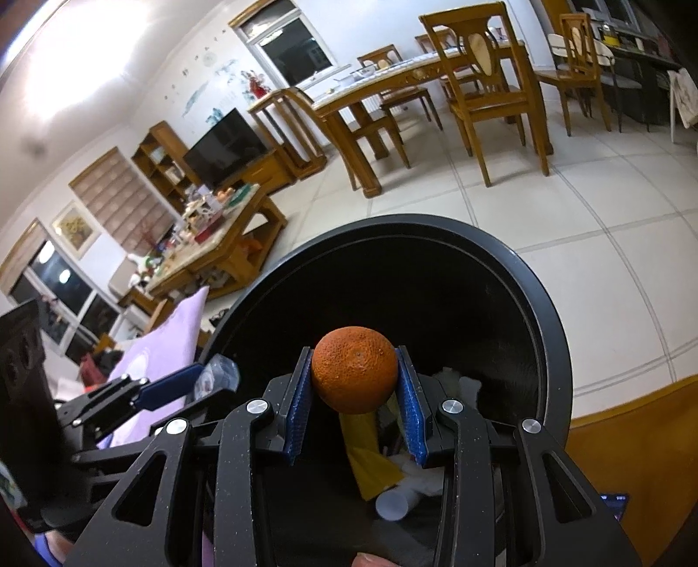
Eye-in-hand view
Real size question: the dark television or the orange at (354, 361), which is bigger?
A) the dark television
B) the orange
A
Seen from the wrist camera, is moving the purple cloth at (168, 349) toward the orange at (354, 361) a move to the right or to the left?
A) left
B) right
B
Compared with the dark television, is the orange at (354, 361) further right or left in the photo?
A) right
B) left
A
